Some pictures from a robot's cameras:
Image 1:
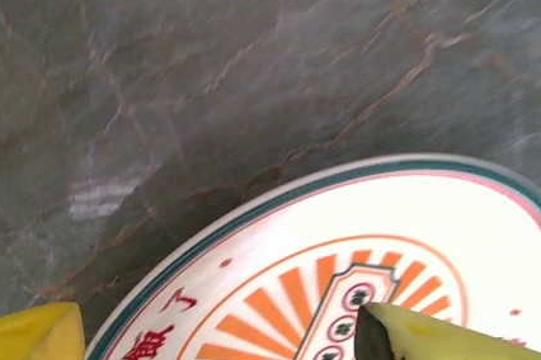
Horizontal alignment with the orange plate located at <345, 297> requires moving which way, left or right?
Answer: right
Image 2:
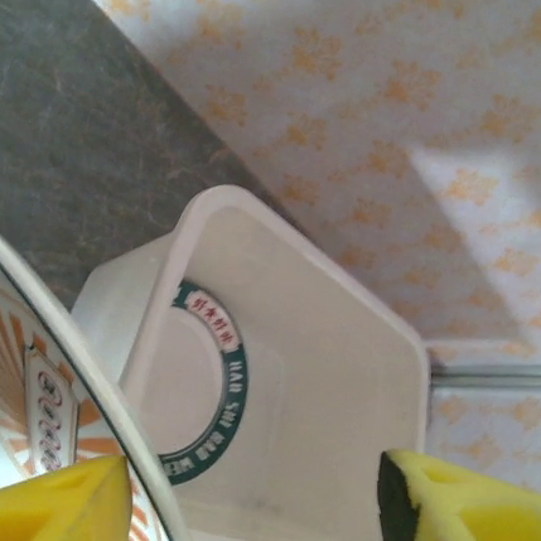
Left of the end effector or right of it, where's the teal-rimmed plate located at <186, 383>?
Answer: left
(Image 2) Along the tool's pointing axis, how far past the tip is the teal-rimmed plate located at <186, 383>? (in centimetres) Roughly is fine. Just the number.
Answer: 32
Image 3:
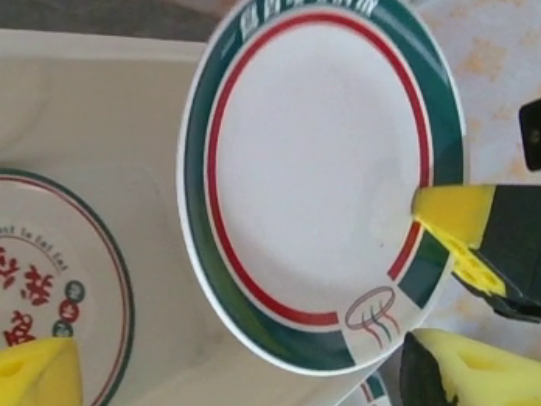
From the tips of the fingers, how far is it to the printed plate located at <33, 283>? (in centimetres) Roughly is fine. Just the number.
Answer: 35
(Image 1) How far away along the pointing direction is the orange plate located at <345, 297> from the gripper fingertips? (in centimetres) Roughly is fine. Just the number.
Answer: 5
